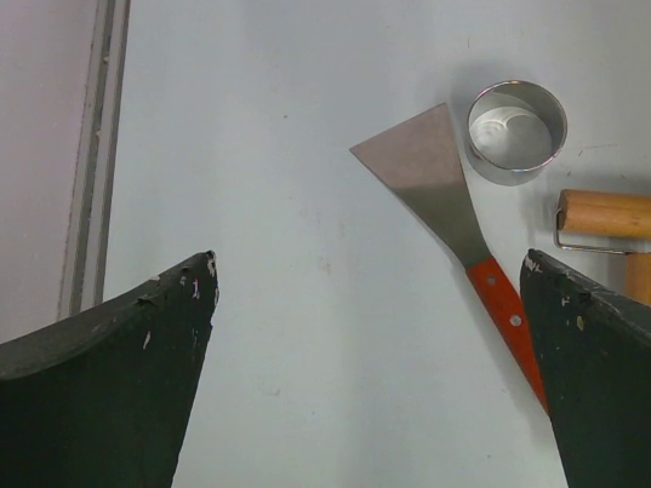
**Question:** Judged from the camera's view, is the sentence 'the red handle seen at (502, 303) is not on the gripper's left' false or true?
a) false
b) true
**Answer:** b

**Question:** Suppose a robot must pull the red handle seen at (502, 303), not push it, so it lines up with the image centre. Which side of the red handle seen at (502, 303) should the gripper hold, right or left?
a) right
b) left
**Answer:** b

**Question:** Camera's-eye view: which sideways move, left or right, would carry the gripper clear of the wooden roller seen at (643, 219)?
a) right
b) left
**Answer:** b

